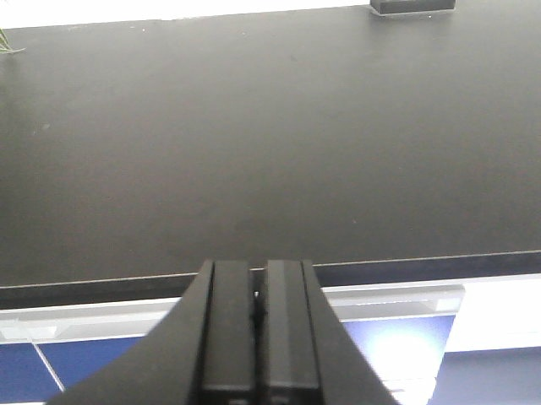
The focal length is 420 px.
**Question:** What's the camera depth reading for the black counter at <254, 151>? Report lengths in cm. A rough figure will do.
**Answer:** 42

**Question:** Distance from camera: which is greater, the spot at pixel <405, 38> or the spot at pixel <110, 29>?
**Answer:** spot at pixel <110, 29>

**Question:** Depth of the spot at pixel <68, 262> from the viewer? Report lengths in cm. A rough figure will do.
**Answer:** 31

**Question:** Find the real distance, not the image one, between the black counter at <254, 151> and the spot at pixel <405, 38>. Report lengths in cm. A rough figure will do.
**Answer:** 40

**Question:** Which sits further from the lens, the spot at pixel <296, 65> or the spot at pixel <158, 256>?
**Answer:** spot at pixel <296, 65>

